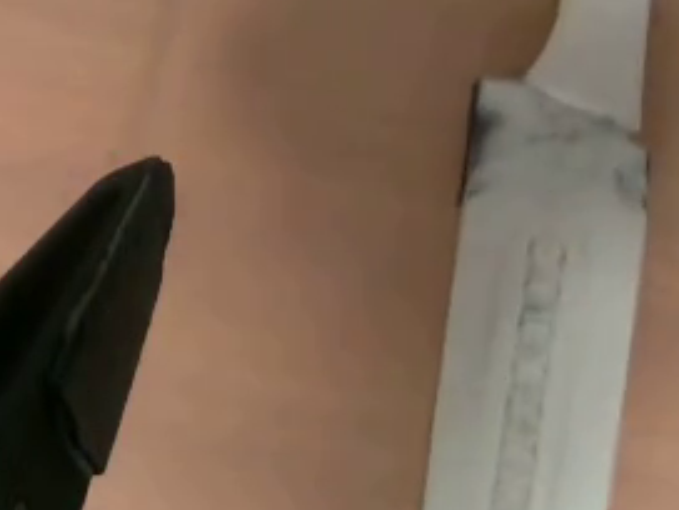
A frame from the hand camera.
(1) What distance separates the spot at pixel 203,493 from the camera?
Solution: 20.4 cm.
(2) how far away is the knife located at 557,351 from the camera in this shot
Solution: 18.6 cm.
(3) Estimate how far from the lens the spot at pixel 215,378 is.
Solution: 20.7 cm.
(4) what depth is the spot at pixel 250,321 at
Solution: 20.8 cm.
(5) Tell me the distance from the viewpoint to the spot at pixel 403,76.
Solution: 21.2 cm.
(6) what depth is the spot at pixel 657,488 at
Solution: 19.4 cm.
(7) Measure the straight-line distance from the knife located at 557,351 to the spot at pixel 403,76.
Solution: 8.2 cm.
